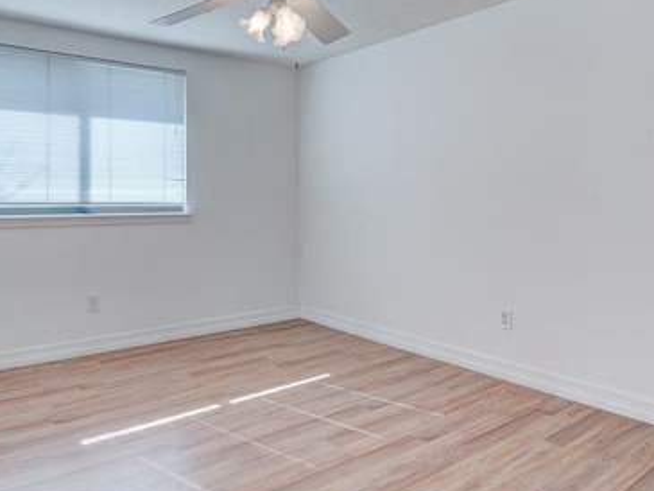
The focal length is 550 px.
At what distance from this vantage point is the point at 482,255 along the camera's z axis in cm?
360

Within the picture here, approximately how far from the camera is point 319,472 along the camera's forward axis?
7.61ft

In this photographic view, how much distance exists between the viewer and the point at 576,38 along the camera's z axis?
3.05 m

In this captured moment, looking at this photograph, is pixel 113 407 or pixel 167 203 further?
pixel 167 203

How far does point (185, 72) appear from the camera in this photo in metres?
4.13

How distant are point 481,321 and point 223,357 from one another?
5.64 ft

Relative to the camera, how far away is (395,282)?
4.18m

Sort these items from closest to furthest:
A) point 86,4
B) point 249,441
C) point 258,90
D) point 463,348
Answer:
point 249,441 < point 86,4 < point 463,348 < point 258,90

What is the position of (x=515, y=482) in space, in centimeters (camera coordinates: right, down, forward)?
(72, 92, 231)

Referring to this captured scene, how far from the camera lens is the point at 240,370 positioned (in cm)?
355

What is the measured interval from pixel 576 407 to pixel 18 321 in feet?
11.0

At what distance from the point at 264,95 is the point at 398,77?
1.23 m

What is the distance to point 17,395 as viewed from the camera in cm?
299

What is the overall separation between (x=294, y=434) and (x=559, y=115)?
2222 millimetres

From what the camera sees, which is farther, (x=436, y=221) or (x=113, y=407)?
(x=436, y=221)

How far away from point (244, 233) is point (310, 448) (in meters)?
2.39

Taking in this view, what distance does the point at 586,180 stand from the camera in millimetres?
3080

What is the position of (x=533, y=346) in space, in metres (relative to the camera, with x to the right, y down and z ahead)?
(1.18, 0.58, 3.39)

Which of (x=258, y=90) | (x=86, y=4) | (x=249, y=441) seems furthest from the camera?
(x=258, y=90)

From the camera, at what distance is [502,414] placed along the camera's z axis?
9.78 feet

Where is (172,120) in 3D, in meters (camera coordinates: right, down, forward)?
(-1.20, -0.97, 4.12)

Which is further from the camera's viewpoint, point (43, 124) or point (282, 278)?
point (282, 278)

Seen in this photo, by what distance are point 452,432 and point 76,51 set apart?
331 cm
